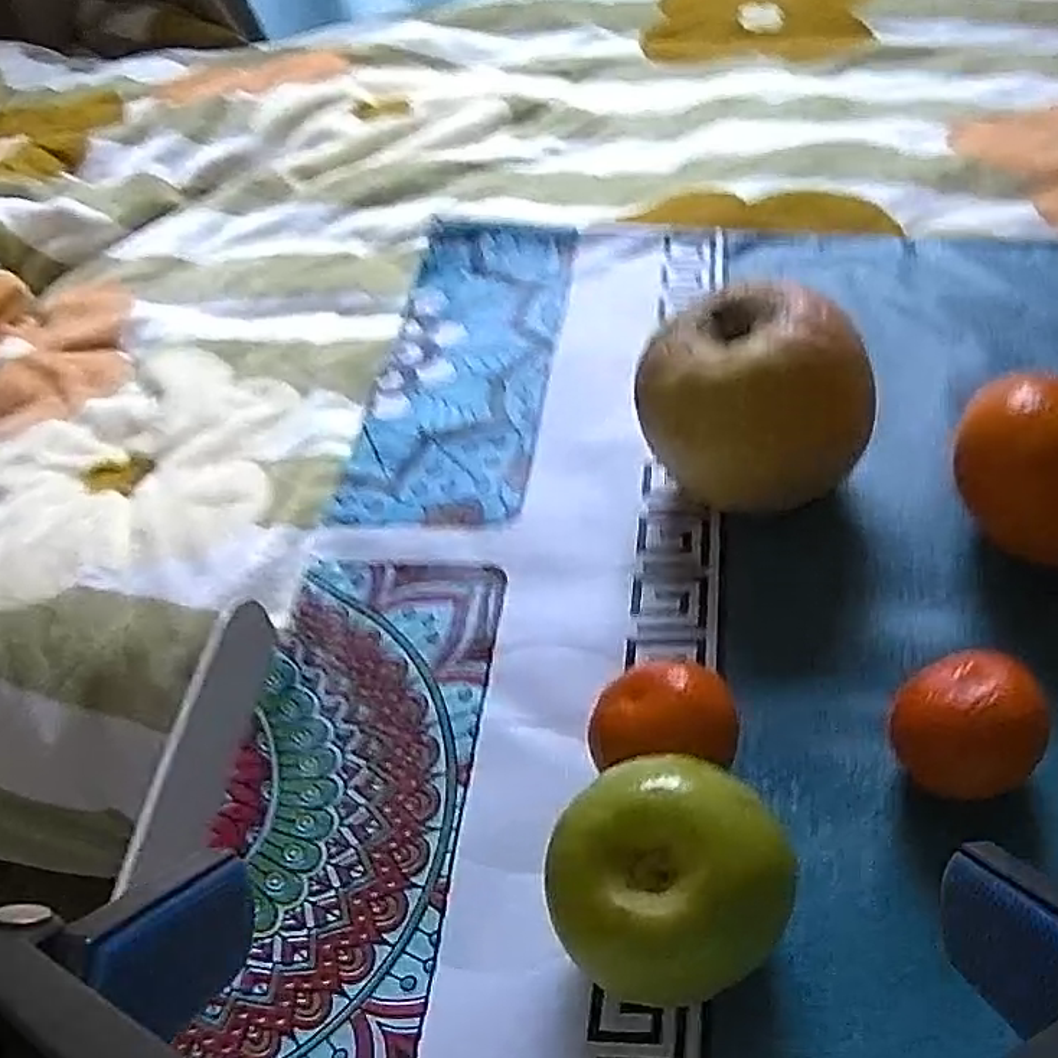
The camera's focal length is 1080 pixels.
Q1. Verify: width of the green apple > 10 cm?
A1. no

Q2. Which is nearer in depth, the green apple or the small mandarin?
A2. green apple

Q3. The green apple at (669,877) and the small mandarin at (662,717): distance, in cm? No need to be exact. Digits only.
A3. 5

